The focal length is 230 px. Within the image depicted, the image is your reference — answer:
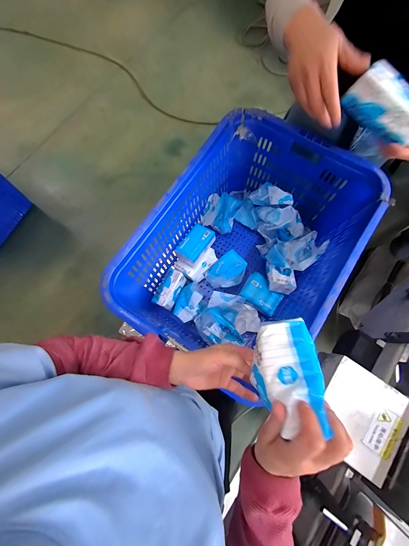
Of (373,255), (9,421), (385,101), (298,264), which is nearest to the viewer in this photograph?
(9,421)

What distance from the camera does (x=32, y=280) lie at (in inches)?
52.10

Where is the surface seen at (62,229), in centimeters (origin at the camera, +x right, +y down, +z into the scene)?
(-85.7, -26.0, 141.4)

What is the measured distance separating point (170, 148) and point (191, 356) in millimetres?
1403

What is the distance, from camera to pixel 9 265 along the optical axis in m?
1.375

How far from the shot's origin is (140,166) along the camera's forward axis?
1433 mm

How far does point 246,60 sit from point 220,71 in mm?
190

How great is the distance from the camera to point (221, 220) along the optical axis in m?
0.871

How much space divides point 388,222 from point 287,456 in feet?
3.005

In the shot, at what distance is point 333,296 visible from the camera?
20.73 inches

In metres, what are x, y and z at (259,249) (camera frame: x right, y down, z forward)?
(0.199, -0.087, 0.850)

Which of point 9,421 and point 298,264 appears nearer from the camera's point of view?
point 9,421

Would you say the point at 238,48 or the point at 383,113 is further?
the point at 238,48

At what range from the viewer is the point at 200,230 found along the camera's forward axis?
0.793 metres

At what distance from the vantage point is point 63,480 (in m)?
0.184

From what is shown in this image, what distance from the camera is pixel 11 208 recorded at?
129.1cm

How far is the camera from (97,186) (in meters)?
1.416

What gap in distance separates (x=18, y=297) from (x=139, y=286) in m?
0.999

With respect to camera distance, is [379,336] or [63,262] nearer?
[379,336]

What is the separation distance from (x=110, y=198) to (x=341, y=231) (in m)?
1.289

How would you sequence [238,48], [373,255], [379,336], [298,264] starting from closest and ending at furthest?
[379,336], [298,264], [373,255], [238,48]

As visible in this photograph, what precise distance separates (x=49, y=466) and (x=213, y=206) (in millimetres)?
796

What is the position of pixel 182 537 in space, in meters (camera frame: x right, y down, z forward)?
(-0.021, 0.242, 0.215)
